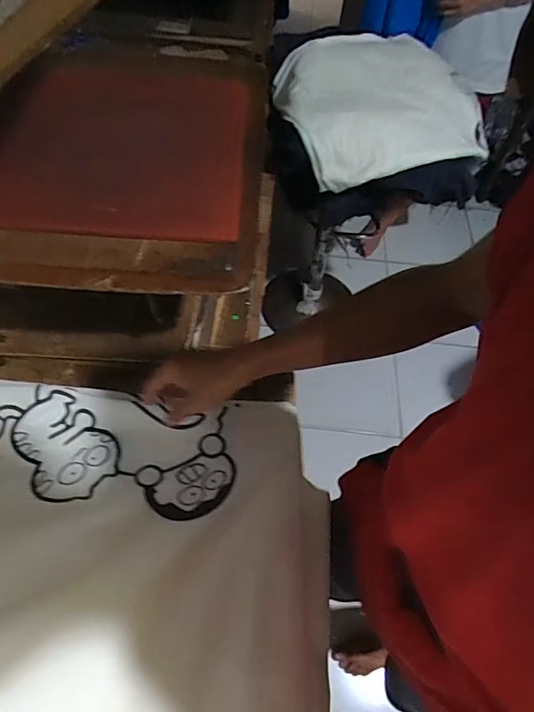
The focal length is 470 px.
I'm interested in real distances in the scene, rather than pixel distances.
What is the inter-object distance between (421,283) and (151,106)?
65.7 cm

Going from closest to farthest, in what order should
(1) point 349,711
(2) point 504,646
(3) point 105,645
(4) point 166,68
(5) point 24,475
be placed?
(2) point 504,646 → (3) point 105,645 → (5) point 24,475 → (4) point 166,68 → (1) point 349,711

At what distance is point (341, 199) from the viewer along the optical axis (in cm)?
102.5

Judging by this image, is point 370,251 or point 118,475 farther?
point 370,251

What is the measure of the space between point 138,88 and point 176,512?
0.72 meters

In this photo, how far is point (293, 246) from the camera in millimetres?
1820

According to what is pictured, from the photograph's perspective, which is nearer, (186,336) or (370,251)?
(186,336)

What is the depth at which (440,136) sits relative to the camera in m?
0.99

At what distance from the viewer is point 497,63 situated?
51.95 inches

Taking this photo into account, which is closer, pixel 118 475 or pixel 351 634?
pixel 118 475

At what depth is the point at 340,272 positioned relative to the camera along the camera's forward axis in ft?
6.35

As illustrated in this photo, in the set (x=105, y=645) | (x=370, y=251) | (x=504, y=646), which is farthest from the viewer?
(x=370, y=251)

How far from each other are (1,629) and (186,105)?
827mm

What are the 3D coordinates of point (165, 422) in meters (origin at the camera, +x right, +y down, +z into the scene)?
(-0.134, 0.088, 0.614)

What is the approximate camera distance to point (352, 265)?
1938 mm

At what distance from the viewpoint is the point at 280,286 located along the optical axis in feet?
5.57

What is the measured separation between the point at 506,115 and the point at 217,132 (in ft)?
4.62

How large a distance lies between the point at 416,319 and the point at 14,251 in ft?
1.55

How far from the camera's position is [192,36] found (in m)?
1.17

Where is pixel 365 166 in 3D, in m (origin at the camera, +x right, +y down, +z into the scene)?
(0.201, -0.386, 0.957)

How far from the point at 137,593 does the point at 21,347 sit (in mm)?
403

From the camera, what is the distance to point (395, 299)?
478mm

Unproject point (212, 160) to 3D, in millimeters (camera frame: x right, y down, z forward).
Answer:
(-113, -404, 964)
